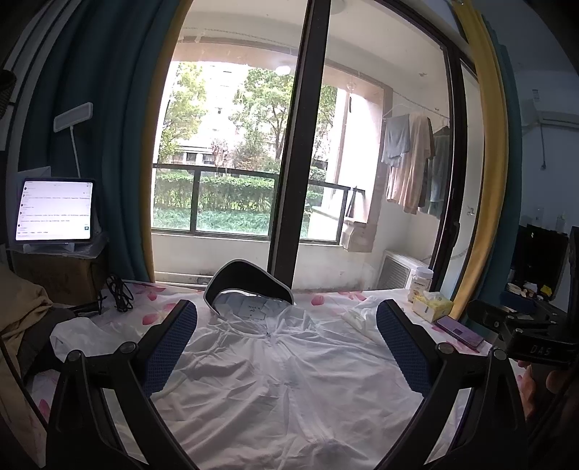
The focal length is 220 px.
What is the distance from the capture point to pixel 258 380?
30.5 cm

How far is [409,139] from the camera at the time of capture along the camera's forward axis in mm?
1284

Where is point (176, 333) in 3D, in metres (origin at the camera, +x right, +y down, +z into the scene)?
(-0.049, 0.043, 0.084)

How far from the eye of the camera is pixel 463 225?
1402 mm

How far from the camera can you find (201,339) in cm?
36.4

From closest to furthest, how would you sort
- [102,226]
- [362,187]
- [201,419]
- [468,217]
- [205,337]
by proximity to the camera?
[201,419] → [205,337] → [102,226] → [468,217] → [362,187]

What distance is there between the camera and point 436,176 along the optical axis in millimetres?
1502

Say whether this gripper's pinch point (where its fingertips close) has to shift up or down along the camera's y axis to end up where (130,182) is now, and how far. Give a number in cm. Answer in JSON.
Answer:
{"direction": "up", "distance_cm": 15.5}

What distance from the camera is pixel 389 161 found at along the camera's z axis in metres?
1.482

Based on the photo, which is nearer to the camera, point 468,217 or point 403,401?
point 403,401

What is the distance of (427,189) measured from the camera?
1.538 meters

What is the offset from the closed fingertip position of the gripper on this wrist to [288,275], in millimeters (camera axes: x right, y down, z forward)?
(6, 84, 547)

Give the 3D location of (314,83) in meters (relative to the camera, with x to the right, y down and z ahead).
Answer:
(0.083, -0.460, 0.551)

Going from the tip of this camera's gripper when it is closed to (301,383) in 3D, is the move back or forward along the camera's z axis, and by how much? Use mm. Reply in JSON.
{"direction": "forward", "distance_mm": 178}

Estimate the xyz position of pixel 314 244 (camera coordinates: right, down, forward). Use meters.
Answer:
(0.269, 0.075, 2.172)

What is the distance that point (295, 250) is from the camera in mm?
664

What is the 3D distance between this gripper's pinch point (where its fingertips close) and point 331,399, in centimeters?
27.3

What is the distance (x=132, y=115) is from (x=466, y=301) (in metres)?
1.317

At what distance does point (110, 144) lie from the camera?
0.344 metres

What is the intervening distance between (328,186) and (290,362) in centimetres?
203.1

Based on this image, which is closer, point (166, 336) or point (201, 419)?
point (166, 336)

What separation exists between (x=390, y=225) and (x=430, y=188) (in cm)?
77.7

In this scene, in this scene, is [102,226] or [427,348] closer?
[427,348]

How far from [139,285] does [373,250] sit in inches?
90.17

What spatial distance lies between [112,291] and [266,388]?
1.467 ft

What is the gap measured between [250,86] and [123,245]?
27.63 inches

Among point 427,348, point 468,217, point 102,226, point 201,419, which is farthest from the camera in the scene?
point 468,217
